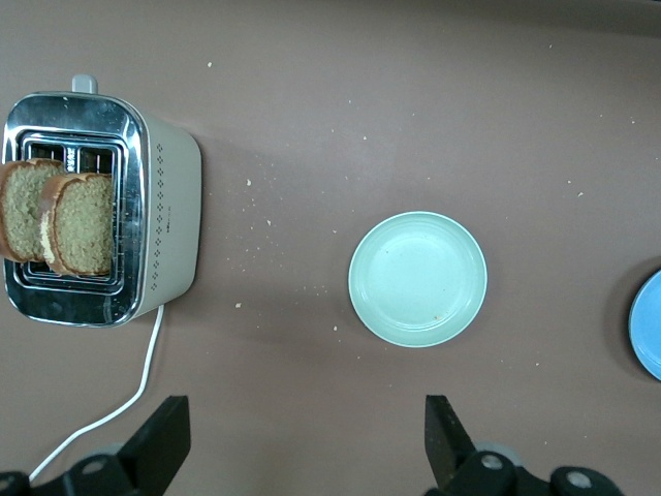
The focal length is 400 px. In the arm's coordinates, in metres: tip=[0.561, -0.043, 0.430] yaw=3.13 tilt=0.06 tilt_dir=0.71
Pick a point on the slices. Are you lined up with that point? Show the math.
Slices: at (57, 222)
Where the gripper would land: (339, 257)
Offset right in the picture ≈ -0.260 m
Offset up in the picture ≈ 0.067 m
Picture right, in the arm's axes = (cos(yaw), sin(yaw)) = (cos(3.13), sin(3.13)) = (-1.000, 0.012)
Picture up, in the arm's axes = (-sin(yaw), cos(yaw)) = (-0.012, -1.000)
Move = offset right × picture right + offset up × picture up = -0.260 × (-1.000, 0.012) + 0.067 × (-0.012, -1.000) = (0.259, -0.070) m
New position = tip + move = (0.561, -0.043) + (0.259, -0.070) = (0.820, -0.113) m
Distance to move = √(0.259² + (-0.070)²) = 0.268 m
Lined up (within 0.02 m)? 0.268 ≥ 0.02, so no
